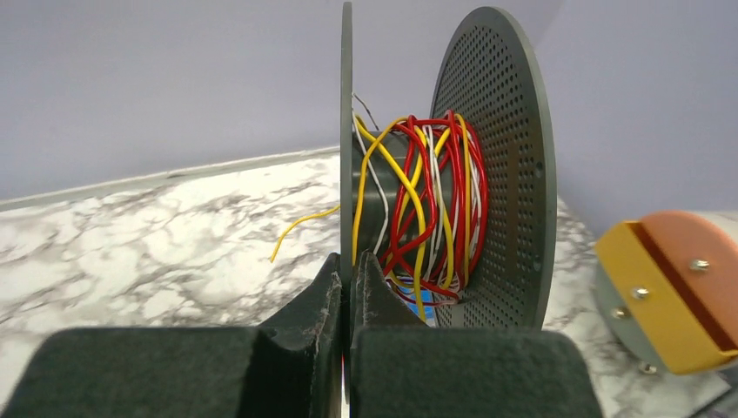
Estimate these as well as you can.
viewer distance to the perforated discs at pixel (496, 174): 151 millimeters
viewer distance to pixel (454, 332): 34 millimeters
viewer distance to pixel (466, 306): 175 millimeters
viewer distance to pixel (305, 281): 632 millimeters
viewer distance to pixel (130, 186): 694 millimeters
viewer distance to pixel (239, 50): 612 millimeters
